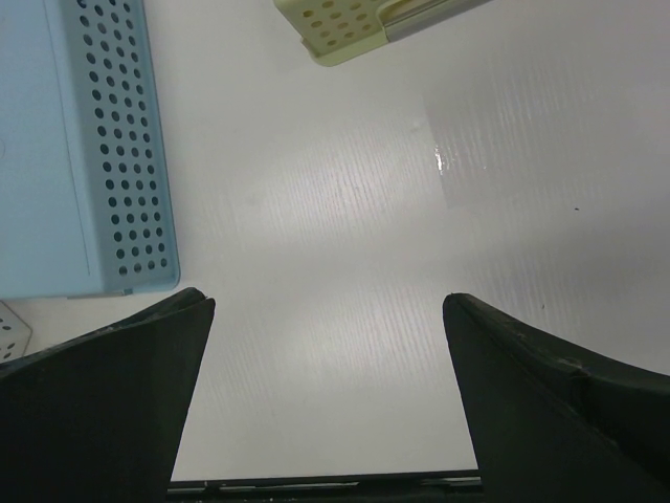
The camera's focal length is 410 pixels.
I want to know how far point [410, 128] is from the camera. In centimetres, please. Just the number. 32.0
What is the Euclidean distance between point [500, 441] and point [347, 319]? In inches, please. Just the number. 9.9
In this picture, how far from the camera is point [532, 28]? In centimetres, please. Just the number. 28.7
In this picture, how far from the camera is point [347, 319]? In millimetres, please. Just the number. 353
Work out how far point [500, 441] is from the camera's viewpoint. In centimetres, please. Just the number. 10.3
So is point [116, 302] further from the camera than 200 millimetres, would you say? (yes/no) Yes
